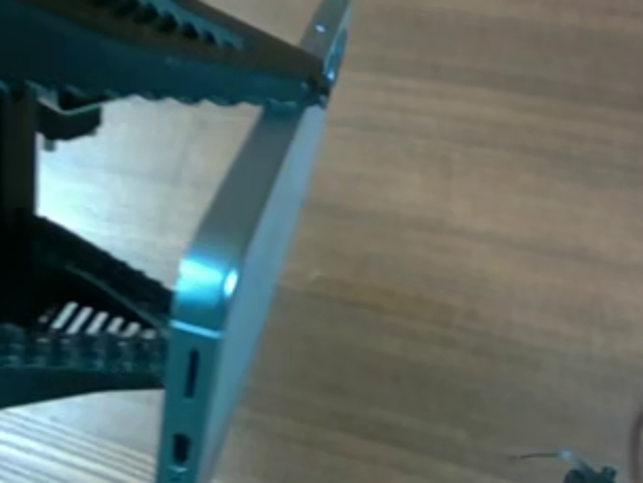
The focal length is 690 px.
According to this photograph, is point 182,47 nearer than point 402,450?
Yes

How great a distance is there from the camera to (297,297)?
1.406 ft

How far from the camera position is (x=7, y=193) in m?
0.18

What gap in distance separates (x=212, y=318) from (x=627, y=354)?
380 millimetres

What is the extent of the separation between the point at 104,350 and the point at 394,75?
0.35 m

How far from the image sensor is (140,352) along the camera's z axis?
0.16 metres

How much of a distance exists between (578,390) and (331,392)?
139mm

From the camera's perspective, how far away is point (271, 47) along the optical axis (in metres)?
0.14

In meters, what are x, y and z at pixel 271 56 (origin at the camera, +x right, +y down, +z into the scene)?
(-0.010, -0.036, 0.132)

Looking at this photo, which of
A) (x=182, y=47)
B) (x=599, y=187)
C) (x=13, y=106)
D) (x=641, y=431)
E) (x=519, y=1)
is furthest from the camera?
(x=519, y=1)

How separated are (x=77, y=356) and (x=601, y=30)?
1.390 feet

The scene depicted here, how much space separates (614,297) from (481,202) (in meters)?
0.09

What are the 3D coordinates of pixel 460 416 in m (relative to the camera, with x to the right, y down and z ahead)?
(0.078, 0.100, 0.407)

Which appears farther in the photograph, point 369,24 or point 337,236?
point 369,24

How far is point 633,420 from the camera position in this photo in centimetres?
40.4

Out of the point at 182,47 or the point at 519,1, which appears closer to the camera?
the point at 182,47

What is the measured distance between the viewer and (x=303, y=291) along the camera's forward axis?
430 mm

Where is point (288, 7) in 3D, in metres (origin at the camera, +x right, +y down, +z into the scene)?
(-0.024, -0.165, 0.486)

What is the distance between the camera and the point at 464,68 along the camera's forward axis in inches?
18.39

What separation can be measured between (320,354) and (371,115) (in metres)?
0.16

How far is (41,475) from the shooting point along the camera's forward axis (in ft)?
1.33

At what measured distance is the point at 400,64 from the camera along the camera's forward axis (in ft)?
1.54

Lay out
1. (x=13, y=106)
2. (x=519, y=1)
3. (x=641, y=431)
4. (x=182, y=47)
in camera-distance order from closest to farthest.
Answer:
(x=182, y=47) < (x=13, y=106) < (x=641, y=431) < (x=519, y=1)
